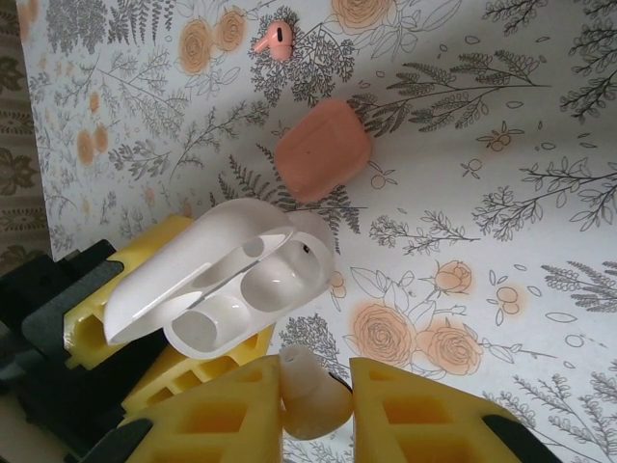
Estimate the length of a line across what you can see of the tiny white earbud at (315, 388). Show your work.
Real span: about 1.8 cm
Edge pixels: (313, 353), (320, 436)
Apparent span = sqrt((320 - 313)^2 + (436 - 353)^2) = 83 px
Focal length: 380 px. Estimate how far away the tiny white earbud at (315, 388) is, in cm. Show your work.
Distance from the camera = focal length * real span / apparent span = 380 * 1.8 / 83 = 8.2 cm
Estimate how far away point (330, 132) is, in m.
0.203
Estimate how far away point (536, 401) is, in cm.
17.7
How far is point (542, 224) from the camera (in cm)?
16.7
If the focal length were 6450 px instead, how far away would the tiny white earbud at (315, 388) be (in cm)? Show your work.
Distance from the camera = focal length * real span / apparent span = 6450 * 1.8 / 83 = 139.9 cm
